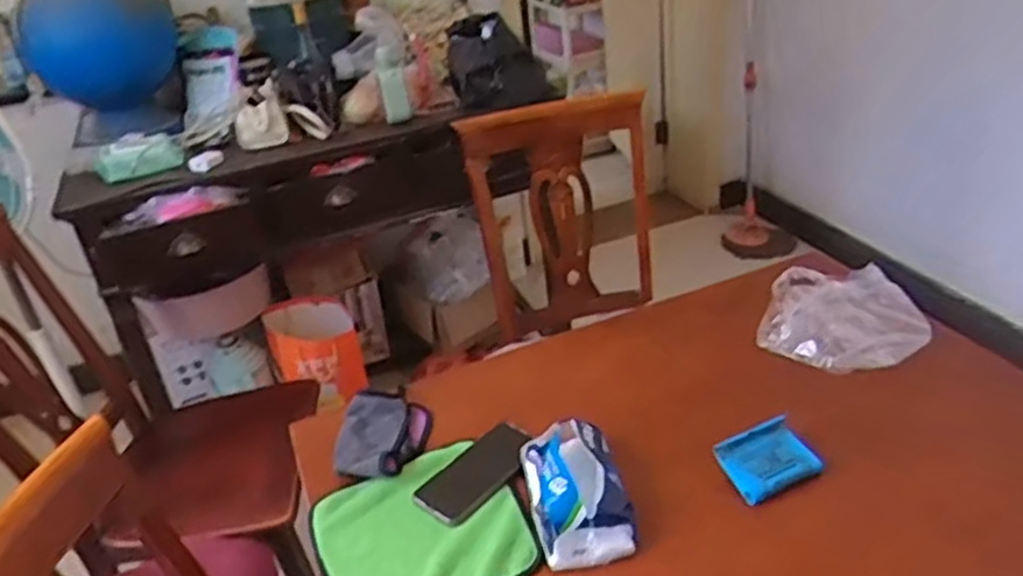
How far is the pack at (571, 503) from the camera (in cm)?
87.0
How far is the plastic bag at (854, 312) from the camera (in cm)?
111.6
